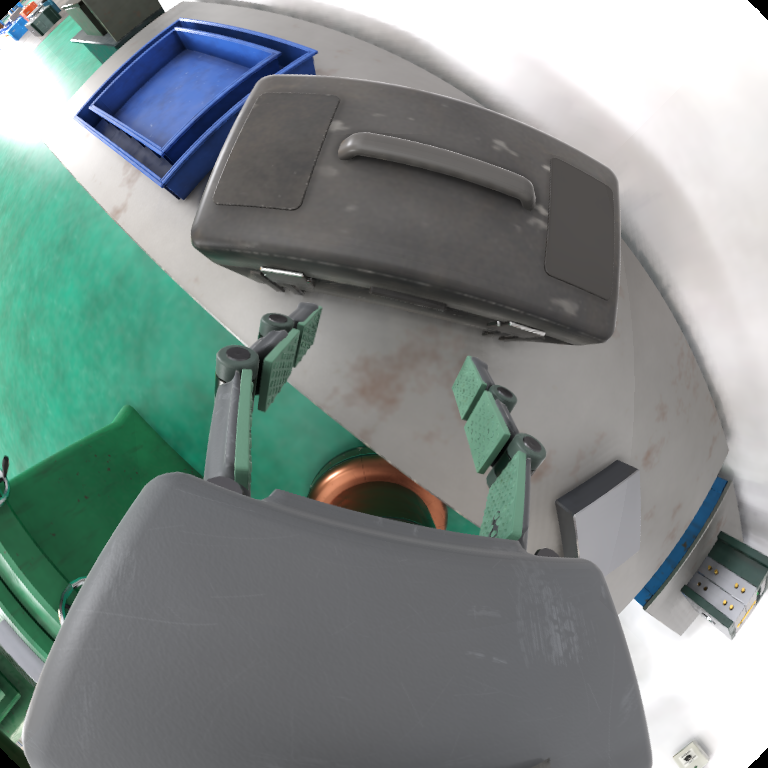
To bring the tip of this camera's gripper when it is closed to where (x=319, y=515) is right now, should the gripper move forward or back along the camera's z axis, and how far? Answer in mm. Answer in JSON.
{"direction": "back", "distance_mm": 120}

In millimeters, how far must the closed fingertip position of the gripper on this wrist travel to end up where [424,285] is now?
95

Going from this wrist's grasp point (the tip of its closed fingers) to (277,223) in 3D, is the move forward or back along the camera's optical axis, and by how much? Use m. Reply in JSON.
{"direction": "forward", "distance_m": 0.043}

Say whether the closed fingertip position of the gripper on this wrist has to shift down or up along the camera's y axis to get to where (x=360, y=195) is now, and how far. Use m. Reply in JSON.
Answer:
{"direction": "up", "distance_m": 0.132}

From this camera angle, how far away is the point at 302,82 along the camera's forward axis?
197 mm

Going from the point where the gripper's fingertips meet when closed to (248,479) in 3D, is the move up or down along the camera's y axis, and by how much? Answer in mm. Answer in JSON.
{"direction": "down", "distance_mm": 35}

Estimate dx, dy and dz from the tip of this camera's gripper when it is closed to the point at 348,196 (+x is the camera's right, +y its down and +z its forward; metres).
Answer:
(-0.030, -0.131, 0.044)

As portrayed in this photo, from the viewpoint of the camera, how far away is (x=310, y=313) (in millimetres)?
158

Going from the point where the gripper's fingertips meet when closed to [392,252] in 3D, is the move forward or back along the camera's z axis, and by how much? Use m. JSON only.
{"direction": "forward", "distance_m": 0.051}

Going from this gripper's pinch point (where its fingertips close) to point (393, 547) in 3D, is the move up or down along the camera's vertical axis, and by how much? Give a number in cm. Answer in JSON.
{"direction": "down", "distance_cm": 3.7}

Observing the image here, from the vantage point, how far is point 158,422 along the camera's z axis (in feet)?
3.64

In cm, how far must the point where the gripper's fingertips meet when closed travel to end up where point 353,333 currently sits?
24.2

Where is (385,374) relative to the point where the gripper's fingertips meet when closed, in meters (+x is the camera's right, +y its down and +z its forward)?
(-0.001, 0.000, 0.240)

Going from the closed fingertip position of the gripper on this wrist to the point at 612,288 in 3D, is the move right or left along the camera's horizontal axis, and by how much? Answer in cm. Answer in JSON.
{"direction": "right", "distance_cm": 21.1}

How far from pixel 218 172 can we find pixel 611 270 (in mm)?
361

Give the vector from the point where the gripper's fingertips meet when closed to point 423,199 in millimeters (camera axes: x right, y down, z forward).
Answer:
(28, -131, 48)

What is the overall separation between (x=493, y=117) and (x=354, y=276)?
208 millimetres

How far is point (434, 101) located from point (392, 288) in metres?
0.19

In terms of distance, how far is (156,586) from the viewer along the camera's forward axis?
0.085 ft

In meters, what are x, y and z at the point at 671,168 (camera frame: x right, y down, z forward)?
(0.408, -0.306, 0.243)
